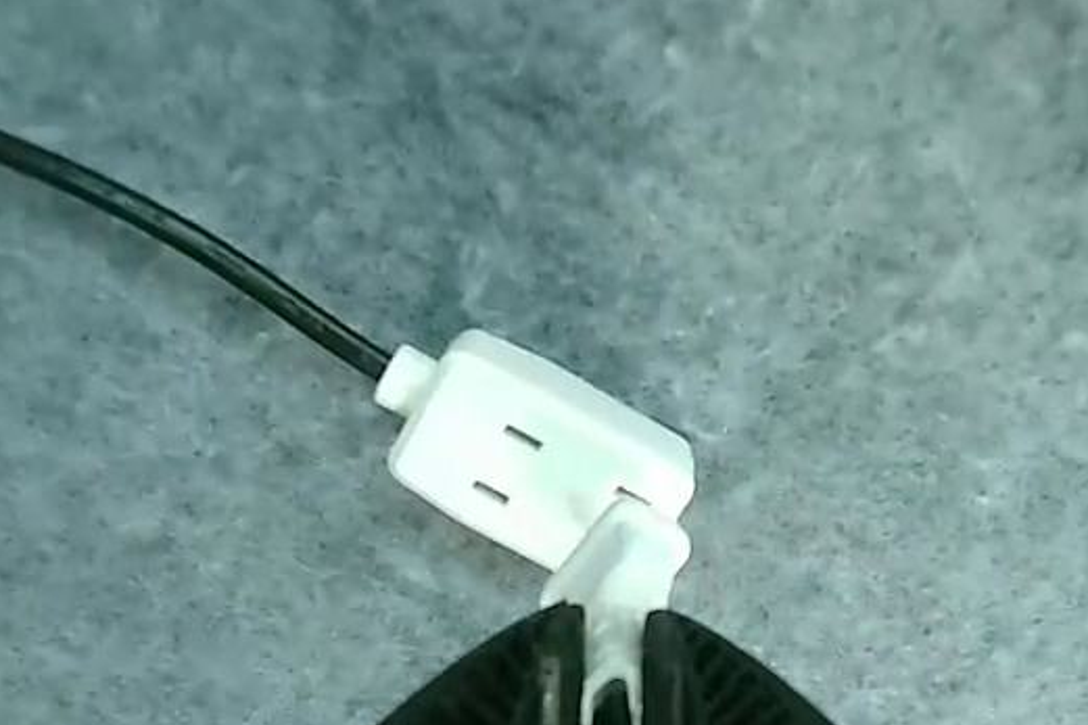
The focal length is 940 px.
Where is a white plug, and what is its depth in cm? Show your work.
Pixel: (523, 452)
Opposite edges: (384, 373), (611, 502)
Size in the image = sqrt((611 - 384)^2 + (502 - 373)^2) = 261 px
Physical size: about 4.6 cm
Depth = focal length * physical size / size in the image = 940 * 4.6 / 261 = 16.6 cm
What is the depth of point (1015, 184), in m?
0.16
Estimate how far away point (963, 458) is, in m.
0.18
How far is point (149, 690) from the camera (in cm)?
20.0
